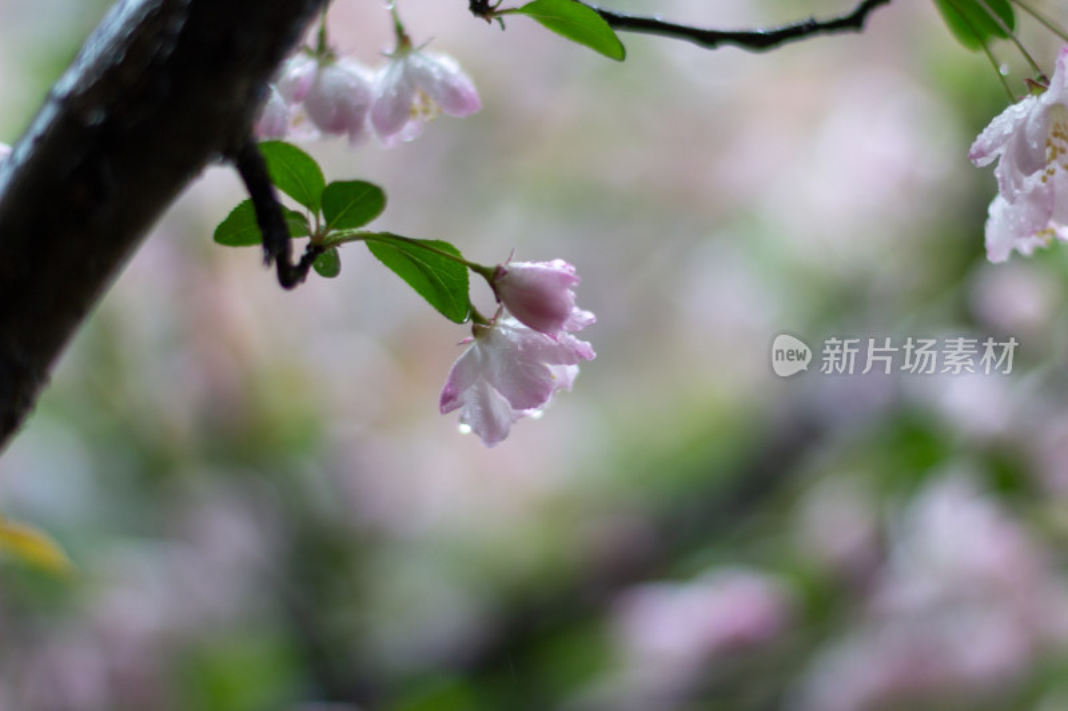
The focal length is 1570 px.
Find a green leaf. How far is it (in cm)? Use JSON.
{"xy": [426, 271], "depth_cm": 39.2}
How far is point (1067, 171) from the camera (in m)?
0.432
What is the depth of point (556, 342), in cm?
40.9
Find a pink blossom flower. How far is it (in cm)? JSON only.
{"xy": [510, 375], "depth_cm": 40.8}
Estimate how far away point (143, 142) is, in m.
0.323
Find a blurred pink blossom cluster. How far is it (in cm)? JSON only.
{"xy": [365, 98], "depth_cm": 44.0}
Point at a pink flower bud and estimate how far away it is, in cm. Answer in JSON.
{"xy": [541, 295], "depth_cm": 39.4}
